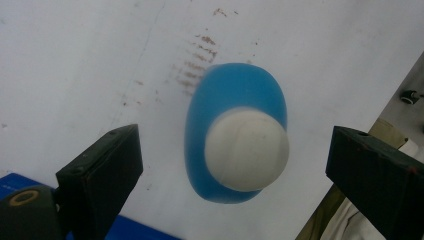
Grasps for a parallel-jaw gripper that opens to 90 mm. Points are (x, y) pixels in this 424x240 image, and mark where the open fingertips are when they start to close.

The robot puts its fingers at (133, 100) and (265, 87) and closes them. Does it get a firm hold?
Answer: No

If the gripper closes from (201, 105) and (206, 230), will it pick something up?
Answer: No

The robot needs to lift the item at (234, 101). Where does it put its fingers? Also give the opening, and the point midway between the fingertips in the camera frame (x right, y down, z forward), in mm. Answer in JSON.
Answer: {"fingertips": [[172, 143], [290, 145]], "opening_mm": 56, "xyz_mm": [10, 11, 104]}

